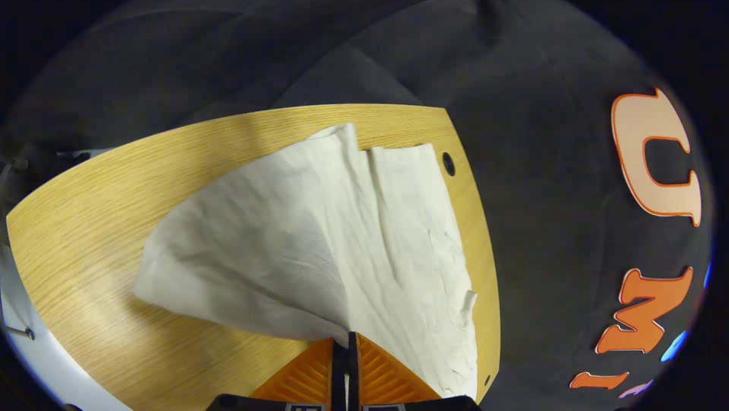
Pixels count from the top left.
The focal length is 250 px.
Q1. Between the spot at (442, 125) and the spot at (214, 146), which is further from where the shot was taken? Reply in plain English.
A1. Comparing the spot at (214, 146) with the spot at (442, 125), the object at greater depth is the spot at (442, 125).

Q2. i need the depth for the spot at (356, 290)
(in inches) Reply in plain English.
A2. Judging by eye, the spot at (356, 290) is 9.6 inches from the camera.

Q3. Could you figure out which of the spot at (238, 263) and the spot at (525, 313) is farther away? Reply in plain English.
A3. Comparing the spot at (238, 263) with the spot at (525, 313), the object at greater depth is the spot at (525, 313).

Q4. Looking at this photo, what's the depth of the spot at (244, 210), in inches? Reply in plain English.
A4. The scene depth at the spot at (244, 210) is 7.0 inches.

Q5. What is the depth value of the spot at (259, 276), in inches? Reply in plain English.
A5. The z-distance from the camera to the spot at (259, 276) is 6.5 inches.

